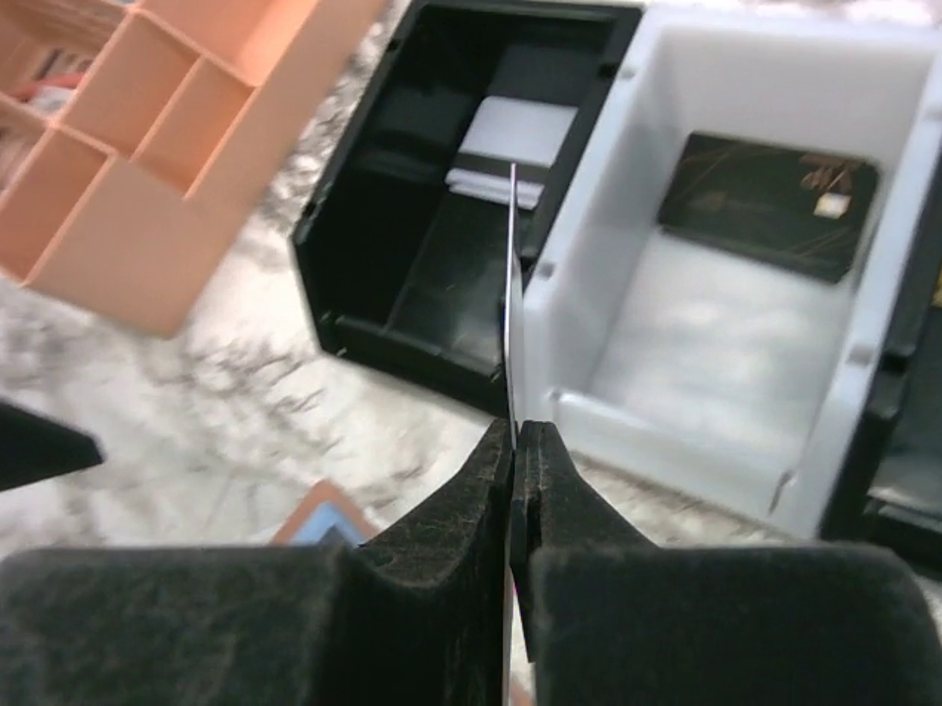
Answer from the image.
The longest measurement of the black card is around 9 cm.
